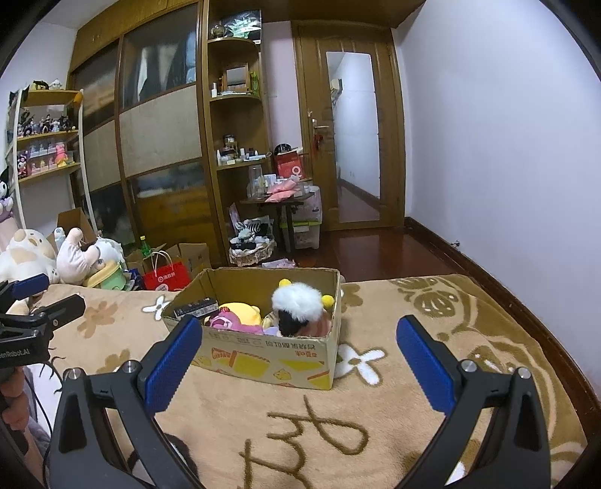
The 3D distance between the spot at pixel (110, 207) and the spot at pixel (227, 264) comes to 1.15 metres.
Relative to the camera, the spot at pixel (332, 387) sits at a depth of 0.27 metres.
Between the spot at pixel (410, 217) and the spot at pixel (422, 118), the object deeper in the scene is the spot at pixel (410, 217).
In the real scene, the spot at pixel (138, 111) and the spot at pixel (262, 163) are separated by 0.98 metres, point to point.
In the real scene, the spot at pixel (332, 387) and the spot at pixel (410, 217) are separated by 2.05 metres, point to point.
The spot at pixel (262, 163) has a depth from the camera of 1.46 metres.
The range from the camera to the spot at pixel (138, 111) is 1.05 metres.
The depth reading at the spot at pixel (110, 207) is 1.40 metres.
